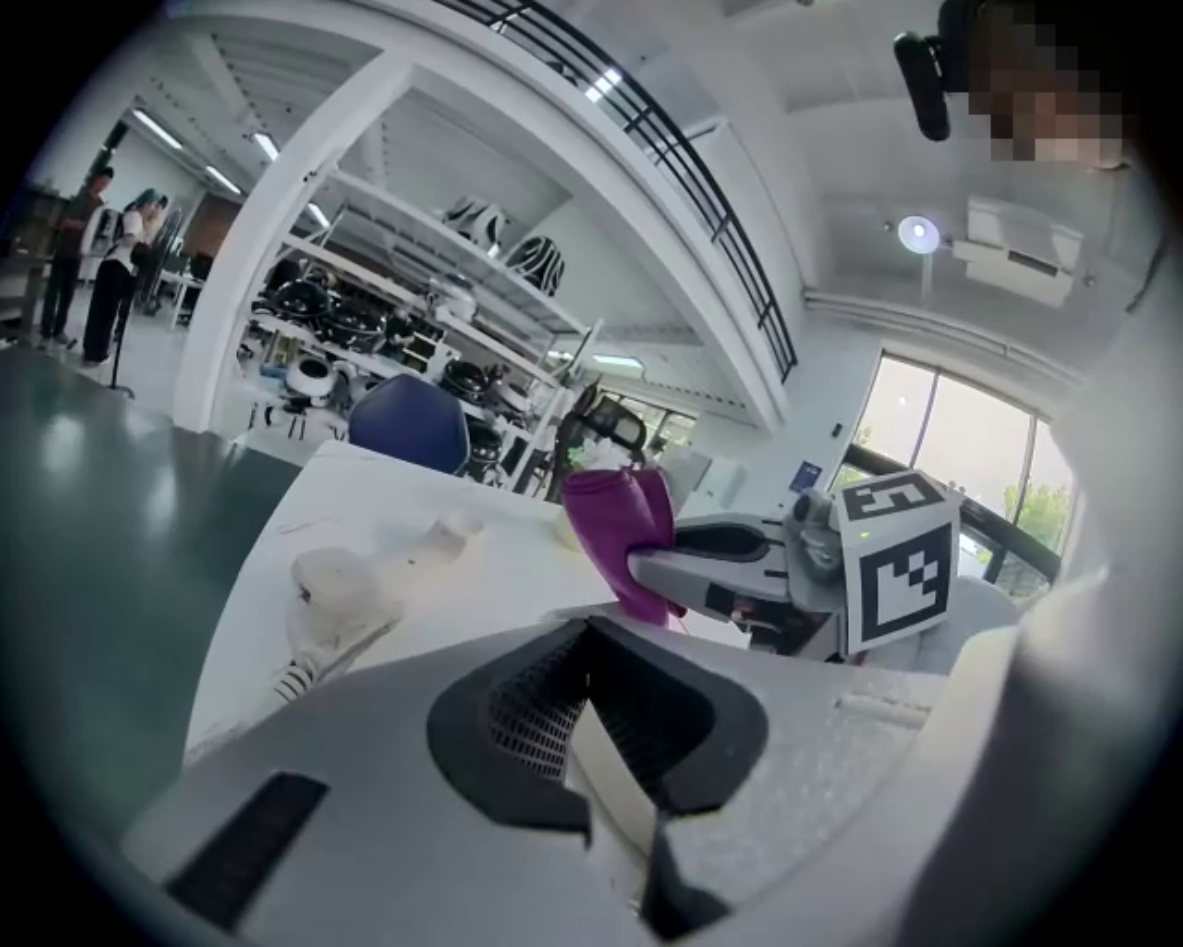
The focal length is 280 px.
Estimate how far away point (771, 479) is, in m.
3.46
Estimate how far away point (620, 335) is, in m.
3.74
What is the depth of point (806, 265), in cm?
288.2
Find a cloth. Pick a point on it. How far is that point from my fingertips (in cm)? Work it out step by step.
Where the fingertips would meet: at (606, 605), depth ≈ 11.0 cm
Cloth: at (618, 511), depth ≈ 18.2 cm
Forward = object depth − fingertip depth = 18.2 − 11.0 = 7.2 cm
Right of the fingertips ≈ 1.2 cm
Down from the fingertips ≈ -3.1 cm
Straight-line distance = √(forward² + right² + down²) = √(7.2² + 1.2² + (-3.1)²) = 7.9 cm
